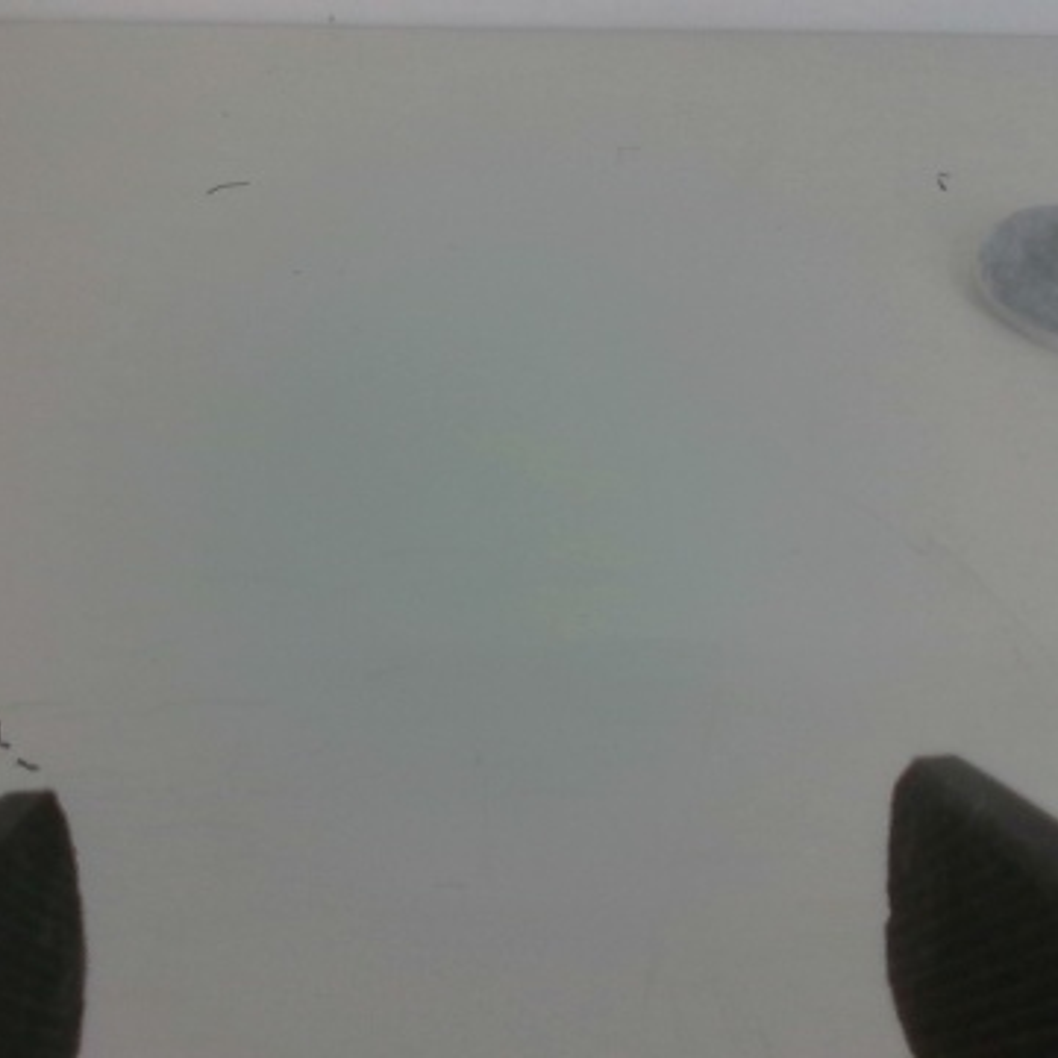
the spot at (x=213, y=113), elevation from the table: 0.0cm
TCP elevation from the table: 11.3cm
